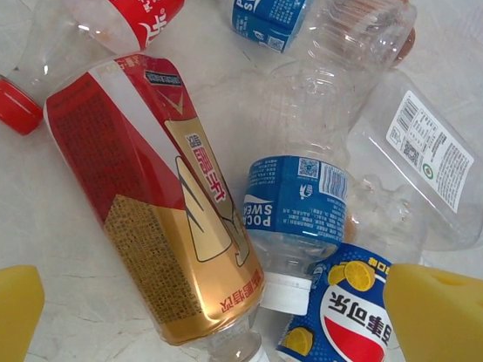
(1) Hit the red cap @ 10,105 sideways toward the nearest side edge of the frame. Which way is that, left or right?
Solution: left
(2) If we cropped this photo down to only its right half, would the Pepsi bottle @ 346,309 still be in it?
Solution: yes
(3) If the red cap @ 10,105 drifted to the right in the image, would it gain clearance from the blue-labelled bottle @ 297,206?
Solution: no
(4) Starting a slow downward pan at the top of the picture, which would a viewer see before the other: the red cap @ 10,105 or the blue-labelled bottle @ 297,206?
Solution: the red cap
